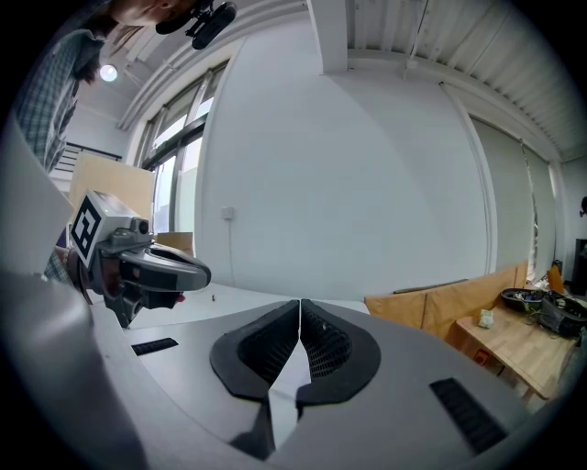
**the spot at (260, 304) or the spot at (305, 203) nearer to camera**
The spot at (260, 304).

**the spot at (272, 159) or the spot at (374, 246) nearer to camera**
The spot at (374, 246).

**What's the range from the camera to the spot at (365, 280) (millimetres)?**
730 millimeters.

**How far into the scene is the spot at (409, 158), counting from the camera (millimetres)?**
654 millimeters.

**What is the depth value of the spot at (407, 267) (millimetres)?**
677 millimeters.

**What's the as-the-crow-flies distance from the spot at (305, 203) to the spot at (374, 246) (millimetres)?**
464 millimeters.

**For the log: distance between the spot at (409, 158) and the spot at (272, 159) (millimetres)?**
872 millimeters.

